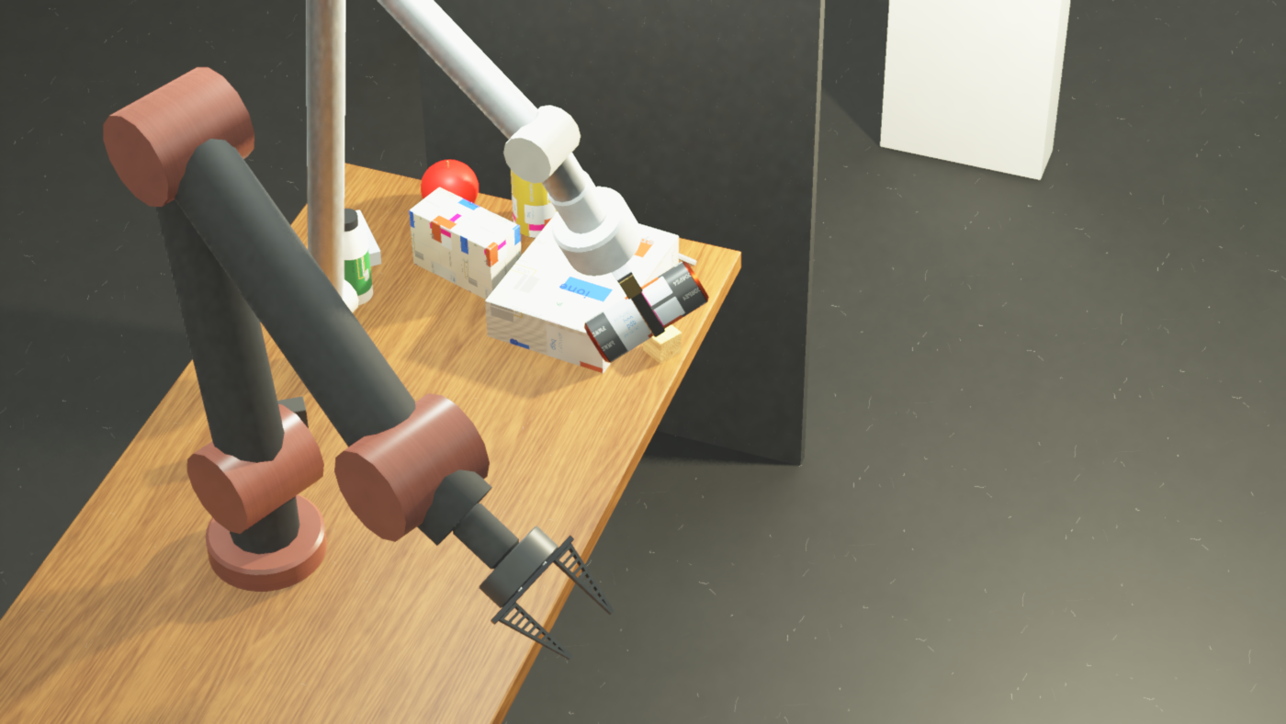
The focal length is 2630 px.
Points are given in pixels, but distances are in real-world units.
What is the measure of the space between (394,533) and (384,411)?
0.12 meters

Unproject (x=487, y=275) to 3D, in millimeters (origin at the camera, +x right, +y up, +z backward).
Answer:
(-193, 108, -3262)

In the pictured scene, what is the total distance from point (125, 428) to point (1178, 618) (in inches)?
63.65

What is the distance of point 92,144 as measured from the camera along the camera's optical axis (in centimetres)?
460.3

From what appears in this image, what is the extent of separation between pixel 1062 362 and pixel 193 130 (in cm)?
194.2

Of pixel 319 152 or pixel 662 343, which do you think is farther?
pixel 662 343

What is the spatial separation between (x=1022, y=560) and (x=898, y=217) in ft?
2.66

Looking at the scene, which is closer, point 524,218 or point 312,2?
point 312,2

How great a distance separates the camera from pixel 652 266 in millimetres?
3247

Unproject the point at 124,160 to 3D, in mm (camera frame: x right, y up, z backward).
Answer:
(-515, 200, -2608)

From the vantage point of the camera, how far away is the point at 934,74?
14.551ft

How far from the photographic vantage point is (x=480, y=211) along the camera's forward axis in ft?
10.78

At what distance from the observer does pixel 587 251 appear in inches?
106.96

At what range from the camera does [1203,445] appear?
13.172 ft

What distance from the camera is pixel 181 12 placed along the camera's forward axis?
4.90 m

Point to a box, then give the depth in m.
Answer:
(463,242), 3.255 m

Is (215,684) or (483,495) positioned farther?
(215,684)

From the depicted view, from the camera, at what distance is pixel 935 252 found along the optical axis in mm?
4363
